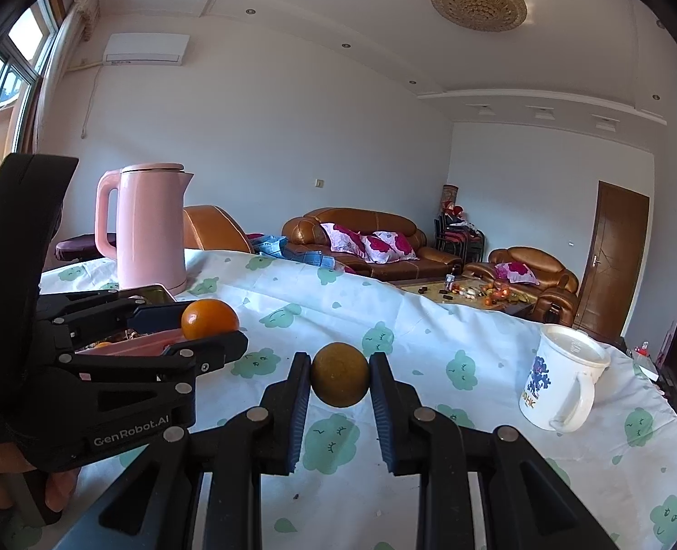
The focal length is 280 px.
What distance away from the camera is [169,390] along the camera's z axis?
0.085m

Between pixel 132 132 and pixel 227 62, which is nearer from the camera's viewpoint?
pixel 132 132

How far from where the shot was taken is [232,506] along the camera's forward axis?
40mm

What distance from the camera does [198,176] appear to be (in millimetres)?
2193

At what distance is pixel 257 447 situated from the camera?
6.3 cm

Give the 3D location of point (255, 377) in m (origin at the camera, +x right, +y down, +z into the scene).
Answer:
(-0.086, 0.104, 0.264)

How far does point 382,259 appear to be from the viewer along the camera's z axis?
8.859 ft

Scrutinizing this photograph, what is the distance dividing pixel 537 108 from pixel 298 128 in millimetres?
3162

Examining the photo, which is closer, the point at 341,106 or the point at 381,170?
the point at 341,106

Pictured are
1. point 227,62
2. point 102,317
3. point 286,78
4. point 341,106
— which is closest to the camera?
point 102,317

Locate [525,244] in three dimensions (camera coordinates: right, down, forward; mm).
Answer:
(2725, -480, 3396)

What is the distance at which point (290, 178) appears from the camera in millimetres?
2761

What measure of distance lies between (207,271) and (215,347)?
40.8 cm

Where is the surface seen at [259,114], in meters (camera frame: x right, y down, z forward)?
(-0.770, -1.597, 2.356)

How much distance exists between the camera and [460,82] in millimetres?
2799

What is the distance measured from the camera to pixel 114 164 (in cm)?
166.2

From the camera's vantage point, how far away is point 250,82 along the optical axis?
2179 mm

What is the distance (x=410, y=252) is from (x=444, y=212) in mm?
1388

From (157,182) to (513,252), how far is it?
3.922 m

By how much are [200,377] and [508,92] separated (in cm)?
410.1

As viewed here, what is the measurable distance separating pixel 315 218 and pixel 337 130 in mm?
1127

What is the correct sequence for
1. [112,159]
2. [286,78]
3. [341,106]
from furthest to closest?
[341,106] → [286,78] → [112,159]

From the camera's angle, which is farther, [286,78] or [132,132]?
[286,78]
